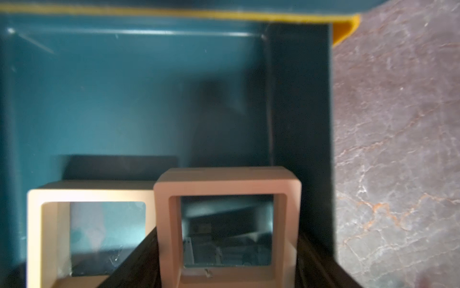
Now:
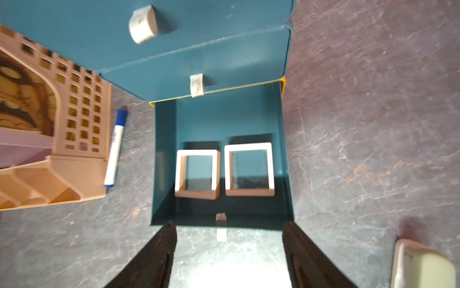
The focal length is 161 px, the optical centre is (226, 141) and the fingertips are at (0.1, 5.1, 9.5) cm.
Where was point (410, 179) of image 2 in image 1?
[432, 218]
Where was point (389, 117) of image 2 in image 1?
[421, 130]
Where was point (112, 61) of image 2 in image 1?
out of view
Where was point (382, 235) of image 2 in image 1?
out of view
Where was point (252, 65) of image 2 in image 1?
out of view
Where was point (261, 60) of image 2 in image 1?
out of view
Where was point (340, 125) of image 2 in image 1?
[364, 138]
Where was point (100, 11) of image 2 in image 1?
out of view
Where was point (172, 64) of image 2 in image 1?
out of view
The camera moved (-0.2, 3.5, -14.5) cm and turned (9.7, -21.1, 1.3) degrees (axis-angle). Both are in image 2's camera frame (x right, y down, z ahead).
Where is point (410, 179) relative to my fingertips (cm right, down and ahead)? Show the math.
Same point in image 1: (432, 218)
Lens distortion: small
Without the rotation = (432, 218) rotated by (-9.7, 21.1, -1.3) degrees = (879, 379)
Disparity in x = 879 - 410 = 469 px
Pixels from centre = 879 - 226 = 653 px
Depth = (focal length * move right - pixels from centre * move ahead) / disparity = (161 * (-0.2) - 653 * (-14.5)) / 469 = (-32.2 - (-9468.5)) / 469 = 9436.3 / 469 = 20.1 cm
Right of the camera ≈ 23.0 cm
Down from the camera ≈ 4.4 cm
From the fingertips = (right, down, depth) - fingertips = (23.0, 4.4, 20.1) - (0.1, 5.1, 9.5) = (22.9, -0.7, 10.6) cm
Between the fingers? no
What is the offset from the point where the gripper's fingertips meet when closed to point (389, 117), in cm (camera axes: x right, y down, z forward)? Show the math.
Same point in image 1: (421, 130)
Lens distortion: small
Without the rotation = (421, 130) rotated by (-9.7, 21.1, -1.3) degrees = (707, 150)
Disparity in x = 707 - 389 = 318 px
Pixels from centre = 707 - 226 = 481 px
Depth = (focal length * move right - pixels from centre * move ahead) / disparity = (161 * (-0.2) - 481 * (-14.5)) / 318 = (-32.2 - (-6974.5)) / 318 = 6942.3 / 318 = 21.8 cm
Right of the camera ≈ 22.1 cm
Down from the camera ≈ -2.9 cm
From the fingertips = (right, down, depth) - fingertips = (22.1, -2.9, 21.8) - (0.1, 5.1, 9.5) = (22.0, -8.0, 12.3) cm
Between the fingers? no
